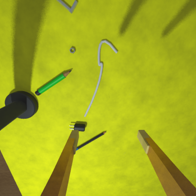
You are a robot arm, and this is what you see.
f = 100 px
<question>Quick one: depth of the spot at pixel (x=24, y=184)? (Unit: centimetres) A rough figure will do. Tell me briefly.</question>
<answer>47 centimetres from the camera.</answer>
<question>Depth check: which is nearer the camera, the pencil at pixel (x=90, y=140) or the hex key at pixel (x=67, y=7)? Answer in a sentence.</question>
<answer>The hex key is closer to the camera.</answer>
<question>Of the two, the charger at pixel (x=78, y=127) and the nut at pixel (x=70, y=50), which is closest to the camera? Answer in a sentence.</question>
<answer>The nut is the nearer one.</answer>
